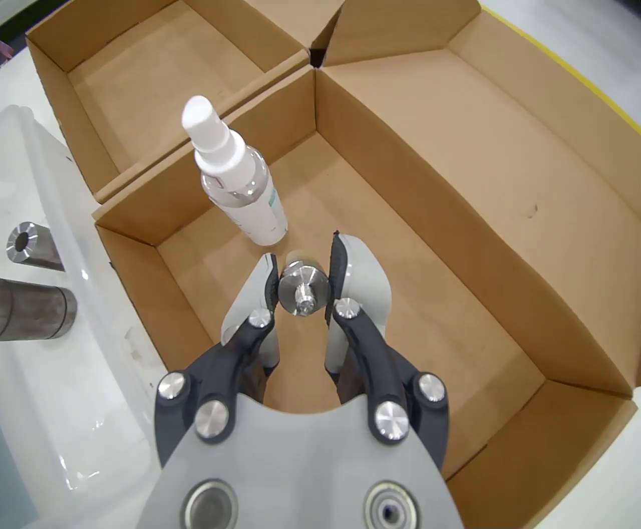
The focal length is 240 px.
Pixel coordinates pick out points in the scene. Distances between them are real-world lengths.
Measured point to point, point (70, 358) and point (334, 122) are 34 centimetres apart.
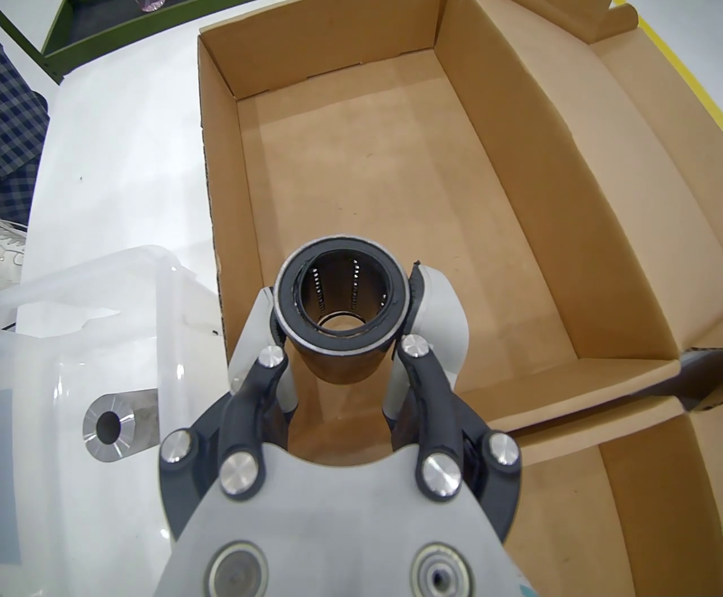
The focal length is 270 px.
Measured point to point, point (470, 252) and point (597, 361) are 10 centimetres apart.
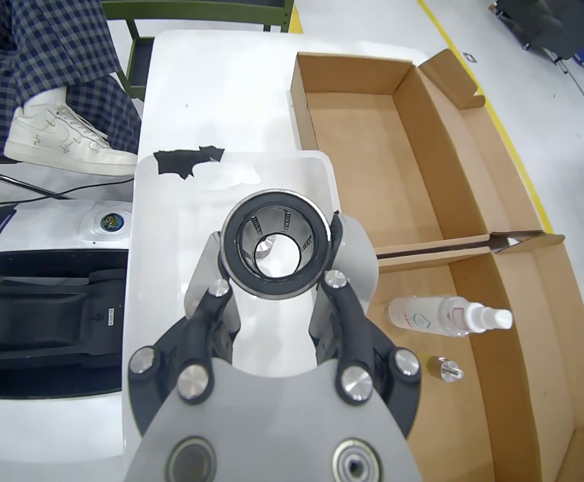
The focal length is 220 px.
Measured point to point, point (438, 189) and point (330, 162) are 22 centimetres apart.
